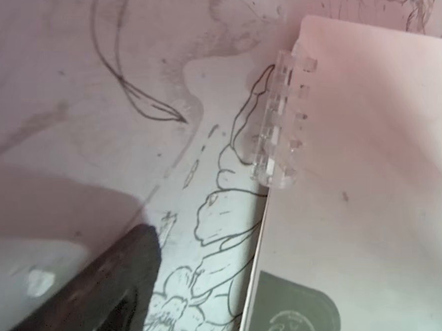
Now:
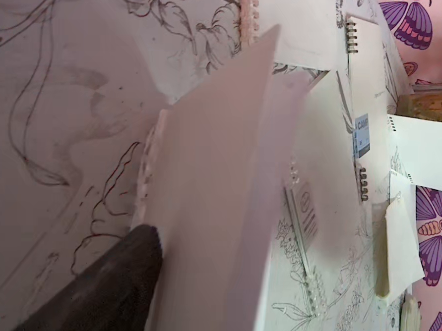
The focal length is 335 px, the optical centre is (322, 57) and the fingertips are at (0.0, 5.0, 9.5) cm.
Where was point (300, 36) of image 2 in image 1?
out of view
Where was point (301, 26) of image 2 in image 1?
out of view
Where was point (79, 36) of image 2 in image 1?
out of view
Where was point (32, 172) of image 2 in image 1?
[133, 100]
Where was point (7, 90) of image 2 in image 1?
out of view
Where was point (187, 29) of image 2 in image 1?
out of view
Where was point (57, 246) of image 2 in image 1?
[174, 203]
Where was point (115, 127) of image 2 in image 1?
[244, 40]
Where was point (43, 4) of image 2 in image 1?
out of view
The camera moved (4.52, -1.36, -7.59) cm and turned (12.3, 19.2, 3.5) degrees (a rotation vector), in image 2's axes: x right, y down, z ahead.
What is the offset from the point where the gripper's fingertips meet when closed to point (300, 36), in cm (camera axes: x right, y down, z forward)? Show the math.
Same point in image 1: out of view, so can't triangulate
Estimated depth: about 34.7 cm
Right of the camera: about -2.3 cm
Down from the camera: about -2.0 cm
Offset = (right, down, depth) - fingertips = (-2.3, -2.0, 34.7) - (0.0, 5.0, 9.5) = (-2.3, -7.0, 25.2) cm
Is that point where the fingertips would close? no
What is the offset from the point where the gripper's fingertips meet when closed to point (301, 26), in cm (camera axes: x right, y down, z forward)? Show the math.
Same point in image 1: out of view, so can't triangulate
Estimated depth: about 34.9 cm
Right of the camera: about -2.2 cm
Down from the camera: about -3.0 cm
Offset = (right, down, depth) - fingertips = (-2.2, -3.0, 34.9) - (0.0, 5.0, 9.5) = (-2.2, -8.0, 25.4) cm
Is that point where the fingertips would close? no
